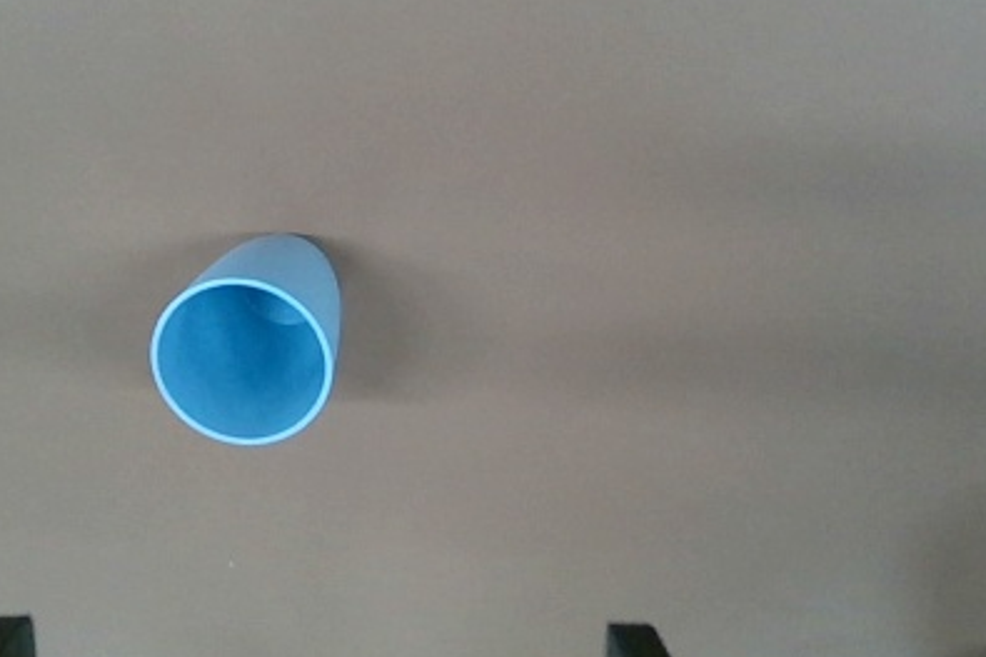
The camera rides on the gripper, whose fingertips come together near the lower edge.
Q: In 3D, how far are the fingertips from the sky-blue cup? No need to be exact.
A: Around 33 cm.
